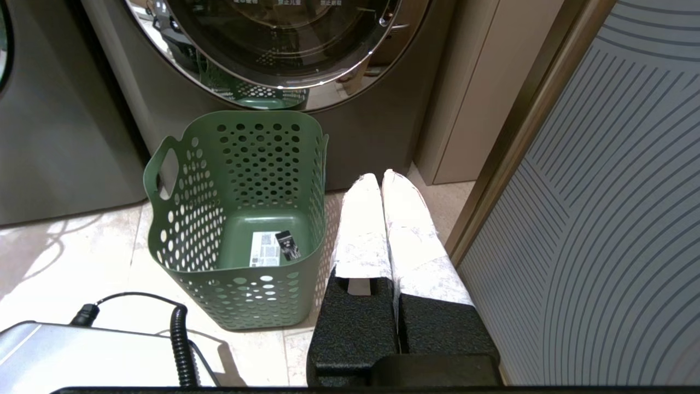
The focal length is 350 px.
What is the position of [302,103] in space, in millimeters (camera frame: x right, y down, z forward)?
(-107, -199, 750)

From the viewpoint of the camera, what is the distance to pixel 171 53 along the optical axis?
24.71 inches

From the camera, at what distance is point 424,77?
2.662ft

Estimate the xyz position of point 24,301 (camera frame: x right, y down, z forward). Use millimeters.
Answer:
(-697, 221, 742)

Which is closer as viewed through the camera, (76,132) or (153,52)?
(153,52)

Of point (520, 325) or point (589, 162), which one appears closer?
point (589, 162)

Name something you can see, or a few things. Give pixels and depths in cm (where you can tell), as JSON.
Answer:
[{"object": "paper label", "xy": [265, 247], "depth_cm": 87.5}, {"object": "metal-framed patterned panel", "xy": [601, 192], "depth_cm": 40.3}, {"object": "coiled cable", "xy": [177, 334]}]

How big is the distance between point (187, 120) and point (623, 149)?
2.448 feet

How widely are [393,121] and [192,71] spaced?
18.13 inches

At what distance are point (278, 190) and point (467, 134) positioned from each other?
0.511 m

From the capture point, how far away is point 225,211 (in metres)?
0.872

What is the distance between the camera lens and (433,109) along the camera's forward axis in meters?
0.928

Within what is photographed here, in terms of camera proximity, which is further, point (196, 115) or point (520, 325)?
point (196, 115)

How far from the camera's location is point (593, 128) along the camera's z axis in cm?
39.7

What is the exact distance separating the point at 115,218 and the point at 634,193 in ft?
3.440

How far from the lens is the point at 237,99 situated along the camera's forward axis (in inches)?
28.20

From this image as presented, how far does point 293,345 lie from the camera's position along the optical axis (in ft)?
2.369

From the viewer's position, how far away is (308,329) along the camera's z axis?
74.7 centimetres
